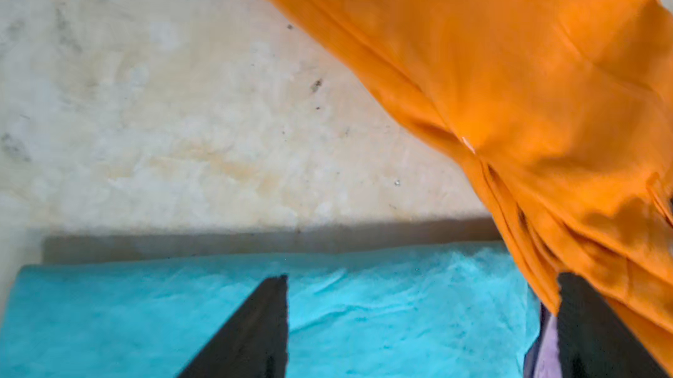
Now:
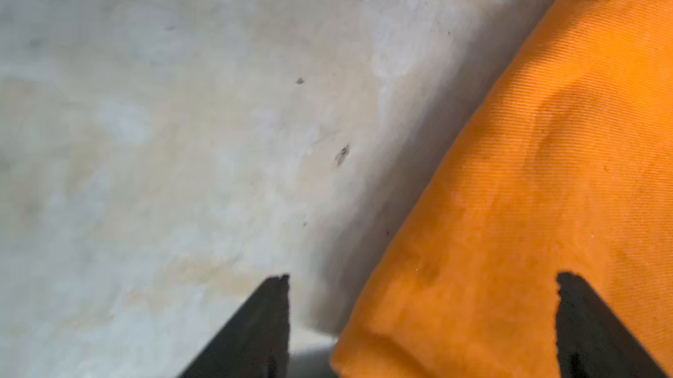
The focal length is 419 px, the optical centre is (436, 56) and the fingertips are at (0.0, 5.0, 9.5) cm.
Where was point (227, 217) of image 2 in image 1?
[227, 116]
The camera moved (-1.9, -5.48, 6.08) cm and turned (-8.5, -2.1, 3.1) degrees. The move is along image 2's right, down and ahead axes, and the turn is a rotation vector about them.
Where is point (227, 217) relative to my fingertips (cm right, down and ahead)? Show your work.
Match in image 1: (227, 116)
Lens distortion: small
Without the rotation = (227, 116) rotated by (8.5, 2.1, -3.1) degrees = (250, 63)
Shift in y = 63 - 217 = -154 px
Pixels from centre = 63 - 56 = 7 px
Depth = (focal length · move down - pixels from centre · move ahead) / shift = (419 · (-5.48) - 7 · 6.08) / (-154) = (-2296.12 - 42.56) / (-154) = -2338.68 / (-154) = 15.2 cm
Right of the camera ≈ -7.6 cm
Down from the camera ≈ 5.5 cm
Offset = (right, down, depth) - fingertips = (-7.6, 5.5, 15.2) - (0.0, 5.0, 9.5) = (-7.6, 0.5, 5.7) cm
Between the fingers? no
